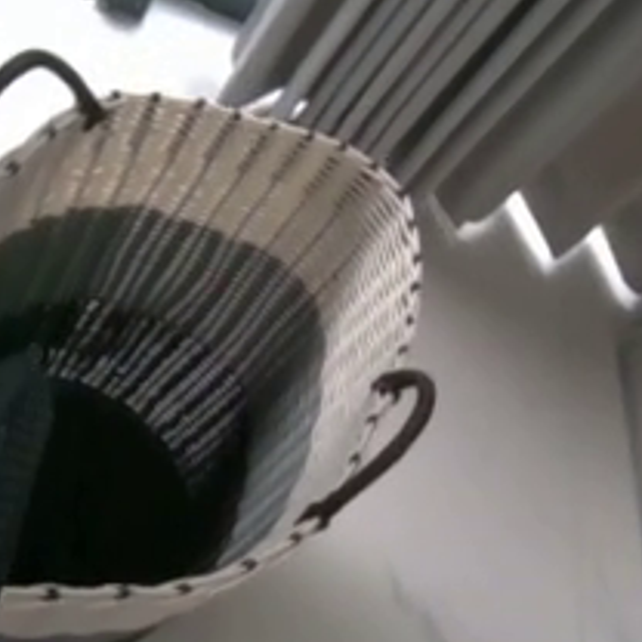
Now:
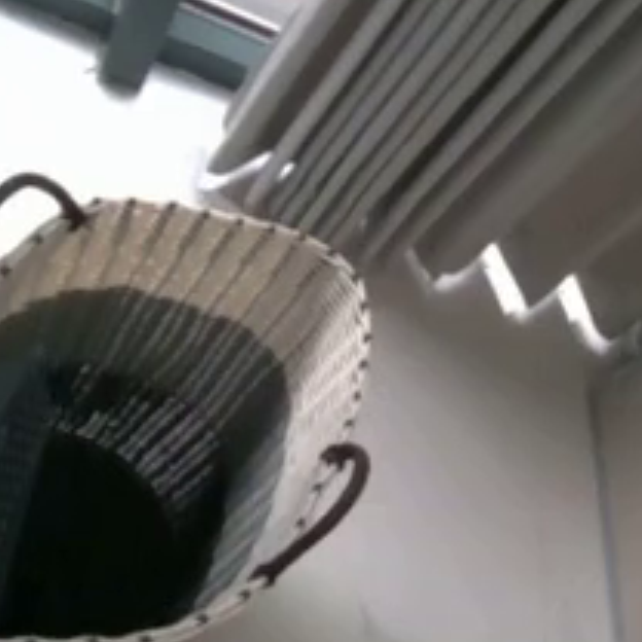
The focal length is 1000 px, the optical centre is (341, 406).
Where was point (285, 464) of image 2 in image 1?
[322, 404]
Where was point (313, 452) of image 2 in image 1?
[358, 385]
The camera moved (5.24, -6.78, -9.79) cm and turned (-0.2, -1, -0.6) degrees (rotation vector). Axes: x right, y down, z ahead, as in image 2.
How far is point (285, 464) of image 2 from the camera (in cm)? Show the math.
In image 1: (322, 404)
Lens distortion: small
Corrected for the turn = (322, 404) rotated by (0.2, 1, 0.6) degrees = (339, 400)
Parallax in y = 400 - 464 = -64 px
Pixels from centre = 400 - 406 = -6 px
Depth = (focal length * move down - pixels from centre * move ahead) / parallax = (1000 * (-6.78) - (-6) * (-9.79)) / (-64) = (-6780 - 58.74) / (-64) = -6838.74 / (-64) = 106.9 cm
